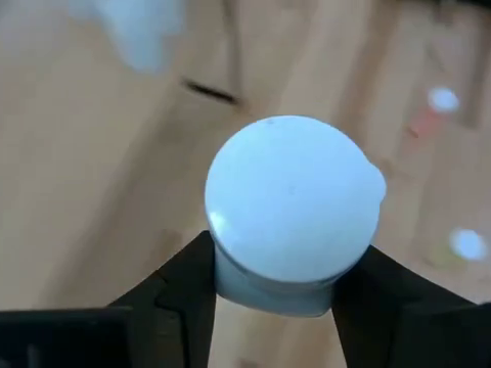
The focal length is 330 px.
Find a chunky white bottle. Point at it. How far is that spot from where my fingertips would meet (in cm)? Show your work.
Where the fingertips would meet: pixel (266, 245), depth: about 11.0 cm
Chunky white bottle: pixel (297, 187), depth: about 7.8 cm
Forward = object depth - fingertip depth = 7.8 - 11.0 = -3.2 cm
Right of the fingertips: about 0.4 cm
Down from the fingertips: about -1.9 cm
Distance = sqrt(forward^2 + right^2 + down^2) = sqrt((-3.2)^2 + 0.4^2 + (-1.9)^2) = 3.7 cm
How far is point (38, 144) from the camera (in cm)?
23.9
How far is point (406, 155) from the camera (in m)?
0.392
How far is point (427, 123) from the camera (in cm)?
40.8
